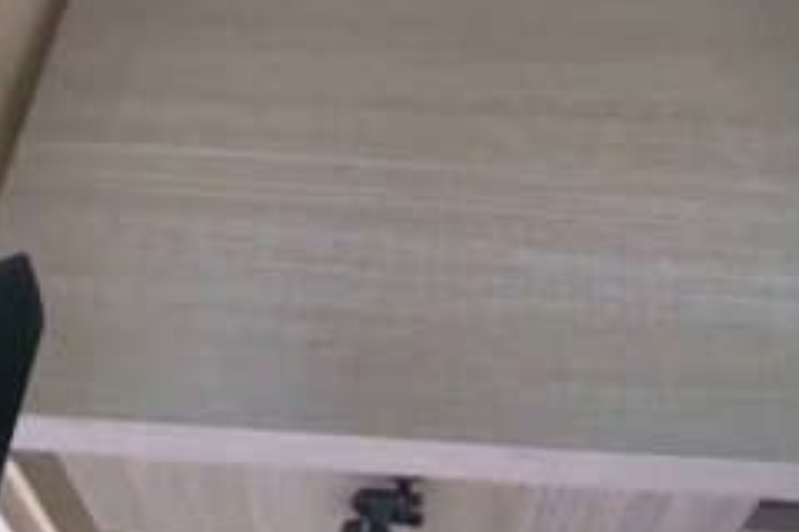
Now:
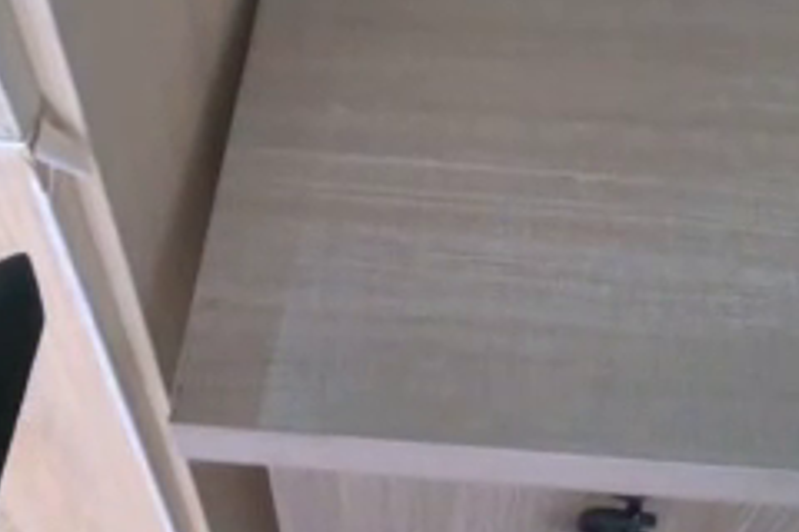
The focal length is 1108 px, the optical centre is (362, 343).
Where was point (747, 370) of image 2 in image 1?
[504, 349]
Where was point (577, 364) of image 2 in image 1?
[337, 345]
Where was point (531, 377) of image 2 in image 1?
[289, 359]
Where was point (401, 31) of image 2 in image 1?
[203, 24]
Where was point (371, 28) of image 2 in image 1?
[174, 22]
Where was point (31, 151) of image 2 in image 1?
out of view
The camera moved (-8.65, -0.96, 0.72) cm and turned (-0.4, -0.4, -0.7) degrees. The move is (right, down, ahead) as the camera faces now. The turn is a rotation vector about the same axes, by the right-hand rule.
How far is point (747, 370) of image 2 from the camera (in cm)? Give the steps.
Match in image 1: (504, 349)
Lens distortion: small
Without the rotation = (504, 349) rotated by (0.4, 0.4, 0.7) degrees = (512, 343)
Parallax in x = 512 - 747 = -235 px
Pixels from centre = 512 - 362 = 150 px
Depth = (focal length * move right - pixels from centre * move ahead) / parallax = (1108 * (-8.65) - 150 * 0.72) / (-235) = (-9584.2 - 108) / (-235) = -9692.2 / (-235) = 41.2 cm
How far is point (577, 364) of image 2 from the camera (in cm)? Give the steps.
Match in image 1: (337, 345)
Lens distortion: small
Without the rotation = (337, 345) rotated by (0.4, 0.4, 0.7) degrees = (345, 337)
Parallax in x = 345 - 577 = -232 px
Pixels from centre = 345 - 362 = -17 px
Depth = (focal length * move right - pixels from centre * move ahead) / parallax = (1108 * (-8.65) - (-17) * 0.72) / (-232) = (-9584.2 - (-12.24)) / (-232) = -9571.96 / (-232) = 41.3 cm
